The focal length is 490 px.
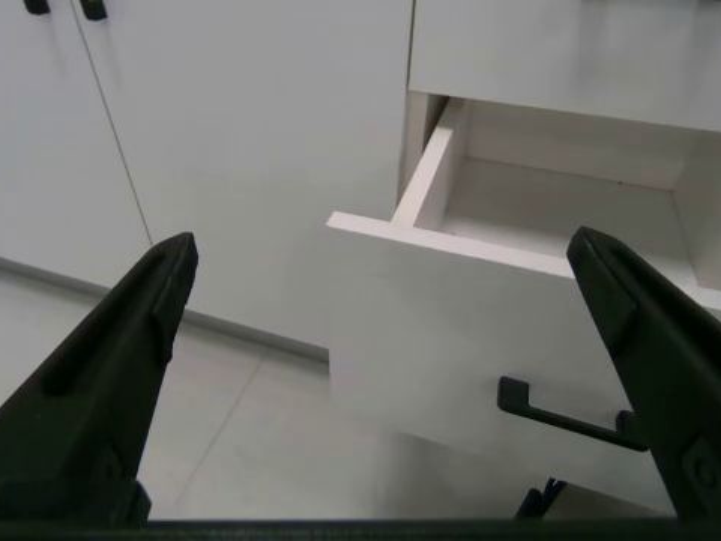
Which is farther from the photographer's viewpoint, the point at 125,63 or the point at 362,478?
the point at 362,478

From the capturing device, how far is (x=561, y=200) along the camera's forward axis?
649 millimetres

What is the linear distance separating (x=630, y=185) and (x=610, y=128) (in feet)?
0.308

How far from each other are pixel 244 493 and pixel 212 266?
351mm

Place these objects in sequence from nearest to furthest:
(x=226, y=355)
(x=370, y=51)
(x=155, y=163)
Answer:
(x=370, y=51) < (x=155, y=163) < (x=226, y=355)

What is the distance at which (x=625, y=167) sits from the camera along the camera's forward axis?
2.156ft

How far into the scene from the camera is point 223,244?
0.700 metres

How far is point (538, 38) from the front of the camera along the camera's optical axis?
42.5 centimetres

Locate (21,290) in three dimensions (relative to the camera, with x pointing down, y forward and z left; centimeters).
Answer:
(4.2, 98.7, 69.7)

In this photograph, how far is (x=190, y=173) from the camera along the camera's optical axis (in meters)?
0.641

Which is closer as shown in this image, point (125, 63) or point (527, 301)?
point (527, 301)

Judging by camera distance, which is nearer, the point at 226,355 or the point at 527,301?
the point at 527,301

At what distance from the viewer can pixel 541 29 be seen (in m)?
0.419

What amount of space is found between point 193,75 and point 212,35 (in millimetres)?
58

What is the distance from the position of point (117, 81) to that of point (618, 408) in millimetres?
619

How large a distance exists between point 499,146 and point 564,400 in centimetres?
44.6

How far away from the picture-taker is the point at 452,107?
54.9 centimetres

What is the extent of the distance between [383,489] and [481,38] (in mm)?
630

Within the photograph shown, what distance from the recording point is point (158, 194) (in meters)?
0.683

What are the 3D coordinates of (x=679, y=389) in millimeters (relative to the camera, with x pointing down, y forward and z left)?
(22, 90, -58)

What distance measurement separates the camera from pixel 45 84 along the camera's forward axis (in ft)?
2.057

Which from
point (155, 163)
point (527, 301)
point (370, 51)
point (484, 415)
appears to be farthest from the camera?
point (155, 163)

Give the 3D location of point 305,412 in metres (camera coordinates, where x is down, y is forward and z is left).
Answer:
(0.240, 0.824, 0.095)
